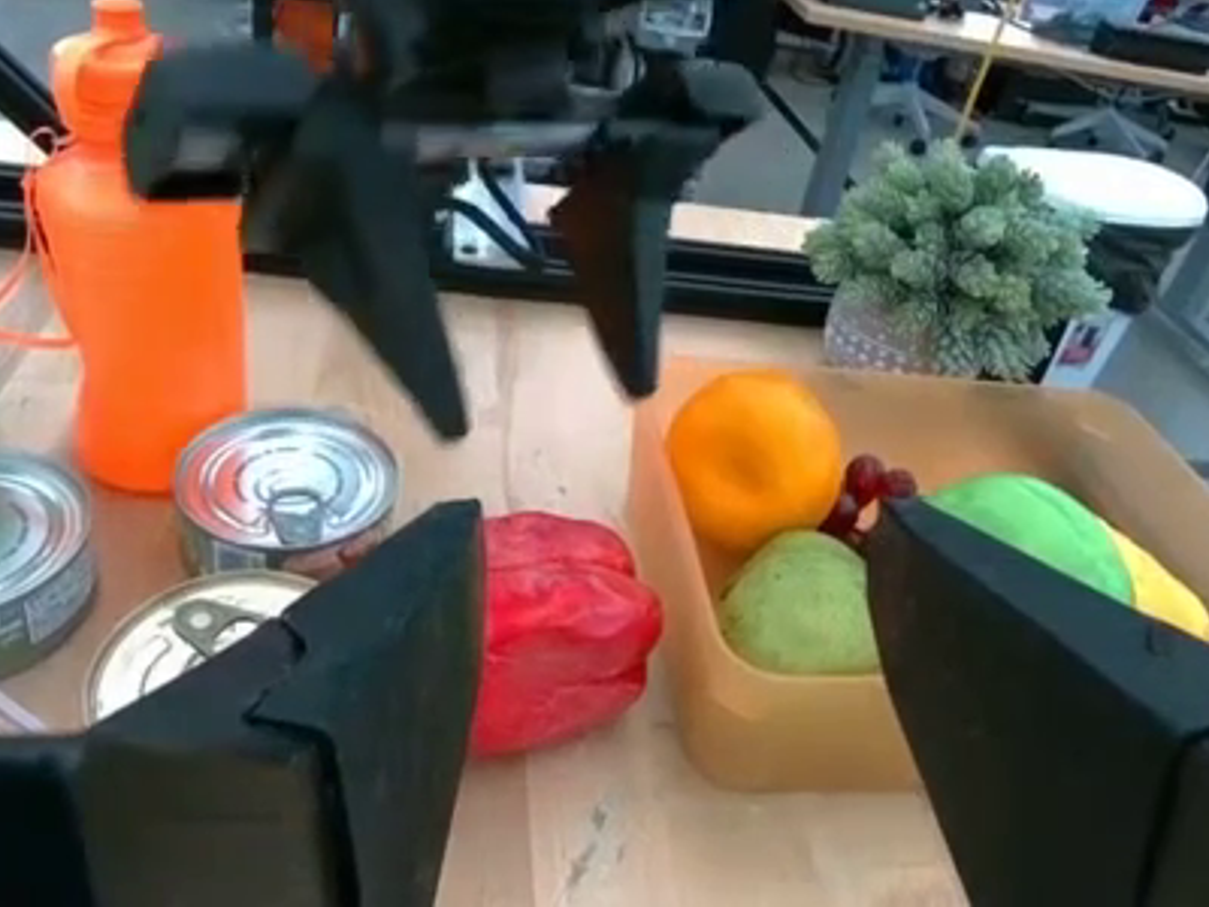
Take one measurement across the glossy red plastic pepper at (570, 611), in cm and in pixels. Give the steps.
Real size ≈ 7.3 cm
Edges: (562, 741), (576, 521)
Size in pixels = √((576 - 562)² + (741 - 521)²) = 220 px
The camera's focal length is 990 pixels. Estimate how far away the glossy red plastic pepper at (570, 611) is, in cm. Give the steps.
Distance = focal length × real size / size in pixels = 990 × 7.3 / 220 = 32.9 cm
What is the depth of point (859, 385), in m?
0.468
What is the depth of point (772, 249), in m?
0.681
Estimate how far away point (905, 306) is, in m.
0.516
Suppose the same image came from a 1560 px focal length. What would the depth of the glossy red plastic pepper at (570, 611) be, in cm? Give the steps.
Distance = focal length × real size / size in pixels = 1560 × 7.3 / 220 = 51.8 cm
